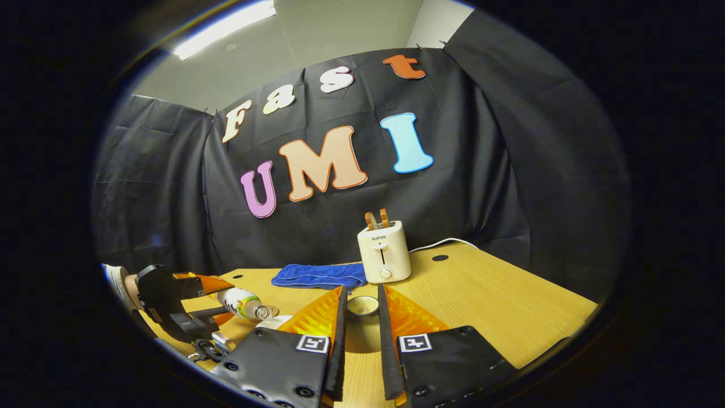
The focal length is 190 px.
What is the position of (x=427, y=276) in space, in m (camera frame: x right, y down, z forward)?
(0.173, 0.207, 0.441)

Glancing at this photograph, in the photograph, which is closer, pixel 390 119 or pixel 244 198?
pixel 390 119

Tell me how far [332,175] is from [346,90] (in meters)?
0.608

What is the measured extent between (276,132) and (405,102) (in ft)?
2.391

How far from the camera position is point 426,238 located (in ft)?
2.280

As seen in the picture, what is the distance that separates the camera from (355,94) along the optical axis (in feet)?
2.707

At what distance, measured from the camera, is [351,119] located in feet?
2.667

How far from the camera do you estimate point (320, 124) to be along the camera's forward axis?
840 millimetres

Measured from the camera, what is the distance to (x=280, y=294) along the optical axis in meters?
0.460

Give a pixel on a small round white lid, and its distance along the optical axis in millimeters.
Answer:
[362,306], 121 millimeters

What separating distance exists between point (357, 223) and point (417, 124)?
58.3 cm

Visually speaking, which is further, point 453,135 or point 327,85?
point 327,85

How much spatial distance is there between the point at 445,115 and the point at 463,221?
20.94 inches

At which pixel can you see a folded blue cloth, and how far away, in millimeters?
(319, 275), 525 millimeters

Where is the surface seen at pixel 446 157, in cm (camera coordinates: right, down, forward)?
(33.1, -23.7, 65.6)

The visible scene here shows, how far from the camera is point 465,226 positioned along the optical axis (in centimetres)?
63.9

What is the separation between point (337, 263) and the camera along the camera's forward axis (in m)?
0.818

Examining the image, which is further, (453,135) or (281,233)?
(281,233)

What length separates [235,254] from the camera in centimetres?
85.7
